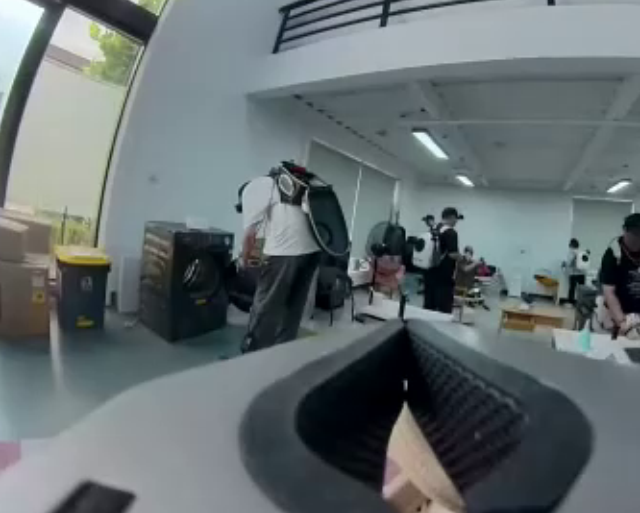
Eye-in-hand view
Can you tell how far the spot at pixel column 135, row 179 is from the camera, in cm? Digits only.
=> 260
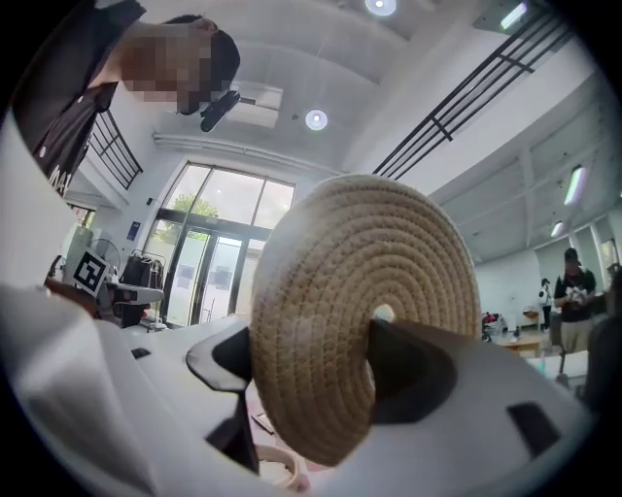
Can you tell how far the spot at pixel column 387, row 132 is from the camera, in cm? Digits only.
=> 256
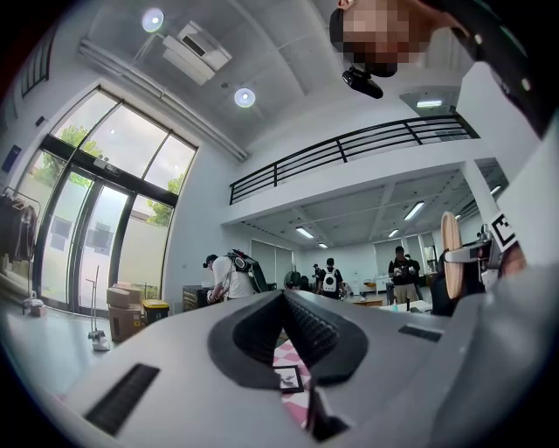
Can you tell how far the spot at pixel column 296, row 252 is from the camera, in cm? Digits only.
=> 685
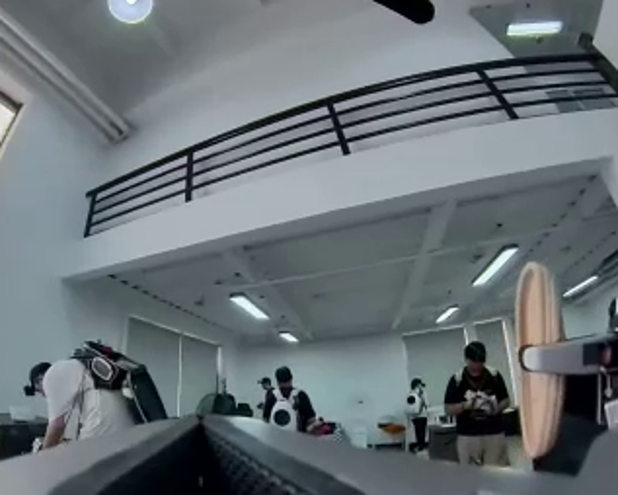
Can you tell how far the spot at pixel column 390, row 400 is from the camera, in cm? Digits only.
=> 597
